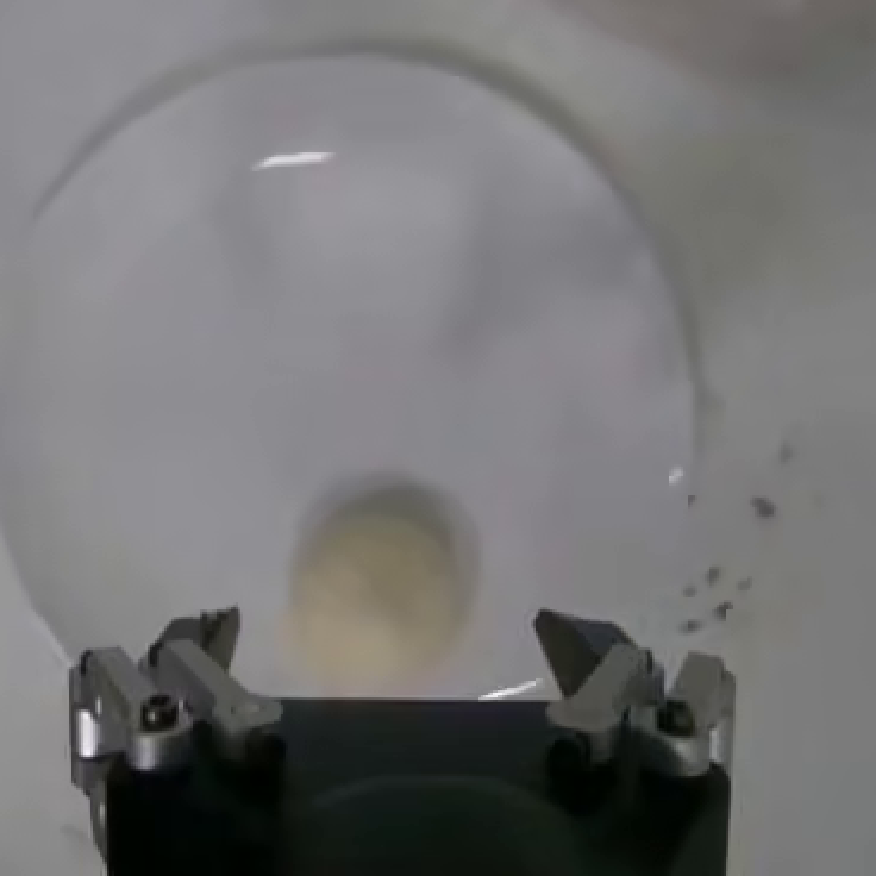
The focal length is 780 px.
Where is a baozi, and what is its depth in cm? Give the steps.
Position in the image: (384, 572)
Edge pixels: (291, 602), (465, 602)
Apparent size = 465 − 291 = 174 px
Actual size ≈ 8.3 cm
Distance = focal length × actual size / apparent size = 780 × 8.3 / 174 = 37.2 cm
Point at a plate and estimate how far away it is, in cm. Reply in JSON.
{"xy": [296, 310], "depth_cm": 35.5}
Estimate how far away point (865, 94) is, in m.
0.380
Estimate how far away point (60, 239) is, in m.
0.329
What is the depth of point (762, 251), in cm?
38.0
